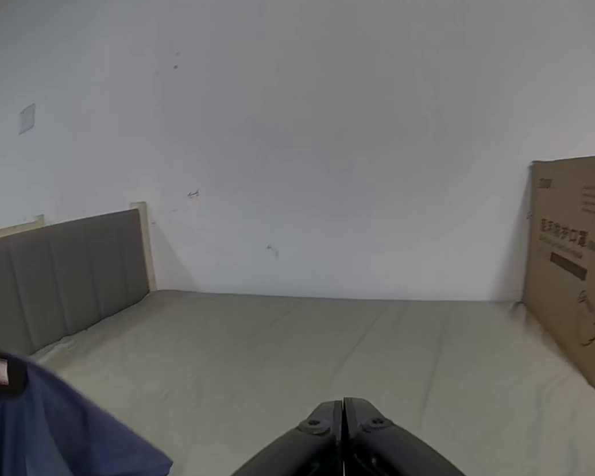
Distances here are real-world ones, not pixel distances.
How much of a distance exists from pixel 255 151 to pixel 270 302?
0.548m

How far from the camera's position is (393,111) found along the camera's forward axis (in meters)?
1.012

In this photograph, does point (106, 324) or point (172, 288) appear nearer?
point (106, 324)

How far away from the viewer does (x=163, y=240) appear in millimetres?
1359

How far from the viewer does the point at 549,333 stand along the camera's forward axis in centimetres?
70.9

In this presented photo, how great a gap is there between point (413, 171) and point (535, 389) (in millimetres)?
762

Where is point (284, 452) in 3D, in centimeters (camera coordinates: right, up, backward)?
(-0.5, -5.4, -7.1)

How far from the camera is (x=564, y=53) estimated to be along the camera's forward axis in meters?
0.773

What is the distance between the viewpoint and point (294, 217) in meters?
1.172

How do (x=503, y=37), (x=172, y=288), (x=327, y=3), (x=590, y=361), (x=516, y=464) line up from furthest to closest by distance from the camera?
(x=172, y=288) → (x=327, y=3) → (x=503, y=37) → (x=590, y=361) → (x=516, y=464)

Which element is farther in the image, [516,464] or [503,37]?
[503,37]

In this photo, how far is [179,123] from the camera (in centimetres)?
124.7

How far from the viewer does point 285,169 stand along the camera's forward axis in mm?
1153

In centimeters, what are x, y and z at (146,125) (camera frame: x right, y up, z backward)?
(-66.9, 49.0, -129.6)

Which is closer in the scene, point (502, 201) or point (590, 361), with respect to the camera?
point (590, 361)

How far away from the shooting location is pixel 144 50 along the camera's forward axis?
1.250 m

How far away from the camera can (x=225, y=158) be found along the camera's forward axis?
1213 millimetres

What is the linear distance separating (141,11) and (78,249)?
1130 mm

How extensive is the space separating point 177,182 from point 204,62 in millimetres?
496

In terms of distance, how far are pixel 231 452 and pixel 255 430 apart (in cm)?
6.5

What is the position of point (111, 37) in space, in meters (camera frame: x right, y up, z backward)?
(-0.971, 1.005, -1.298)

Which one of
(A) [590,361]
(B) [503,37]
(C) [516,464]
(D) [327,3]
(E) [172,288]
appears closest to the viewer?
(C) [516,464]

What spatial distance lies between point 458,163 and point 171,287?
1.255 metres
